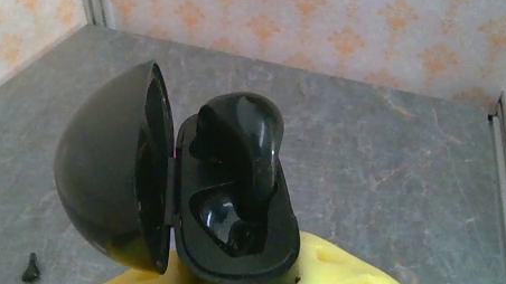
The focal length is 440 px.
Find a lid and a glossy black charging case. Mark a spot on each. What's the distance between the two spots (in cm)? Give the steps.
Lid: at (115, 144), depth ≈ 6.5 cm
Glossy black charging case: at (131, 186), depth ≈ 6.0 cm
Gap in the image plane ≈ 0.6 cm
Depth gap = 6.5 - 6.0 = 0.5 cm
Distance = √(gap in the image plane² + depth gap²) = √(0.6² + 0.5²) = 0.8 cm
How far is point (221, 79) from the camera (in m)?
0.695
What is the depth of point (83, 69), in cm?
71.9
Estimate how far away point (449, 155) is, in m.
0.560
